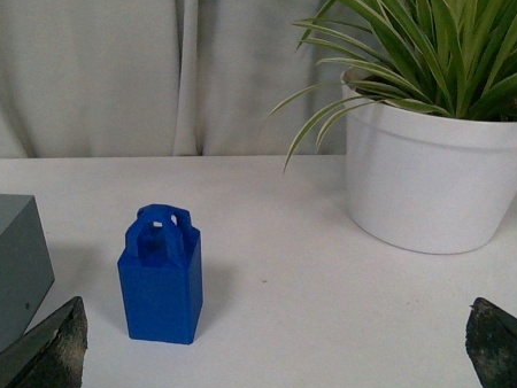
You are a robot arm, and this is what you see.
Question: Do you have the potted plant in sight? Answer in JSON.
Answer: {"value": true}

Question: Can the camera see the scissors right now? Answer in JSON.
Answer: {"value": false}

